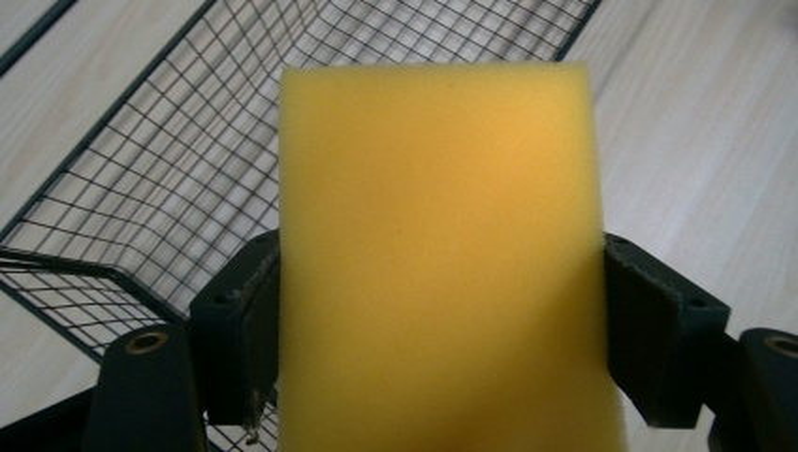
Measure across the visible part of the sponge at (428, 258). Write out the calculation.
True size ≈ 6.4 cm
Edges: (281, 258), (603, 258)
Size in pixels = 603 - 281 = 322 px
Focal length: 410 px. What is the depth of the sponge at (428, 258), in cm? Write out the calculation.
Depth = focal length × true size / size in pixels = 410 × 6.4 / 322 = 8.1 cm
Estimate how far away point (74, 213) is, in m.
0.24
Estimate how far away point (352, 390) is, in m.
0.08
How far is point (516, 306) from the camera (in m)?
0.08
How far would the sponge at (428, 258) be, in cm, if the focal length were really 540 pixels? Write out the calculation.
Depth = focal length × true size / size in pixels = 540 × 6.4 / 322 = 10.7 cm
